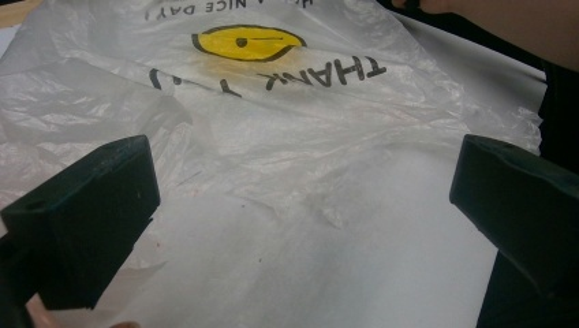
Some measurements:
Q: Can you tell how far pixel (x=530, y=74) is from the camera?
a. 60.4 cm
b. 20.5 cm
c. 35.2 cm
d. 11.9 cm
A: c.
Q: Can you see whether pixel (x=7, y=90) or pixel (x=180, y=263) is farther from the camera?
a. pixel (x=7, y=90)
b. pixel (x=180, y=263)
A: a.
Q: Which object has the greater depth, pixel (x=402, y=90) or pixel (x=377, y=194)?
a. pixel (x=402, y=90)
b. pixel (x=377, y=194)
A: a.
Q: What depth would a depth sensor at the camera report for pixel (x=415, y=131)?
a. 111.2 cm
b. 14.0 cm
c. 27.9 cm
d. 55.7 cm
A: c.
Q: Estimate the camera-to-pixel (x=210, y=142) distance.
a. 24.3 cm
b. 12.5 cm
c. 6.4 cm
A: a.
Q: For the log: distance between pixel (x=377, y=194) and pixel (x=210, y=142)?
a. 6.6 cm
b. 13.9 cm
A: b.
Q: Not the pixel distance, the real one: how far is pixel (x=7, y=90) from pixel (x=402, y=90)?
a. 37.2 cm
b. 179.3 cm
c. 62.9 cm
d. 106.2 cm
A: a.
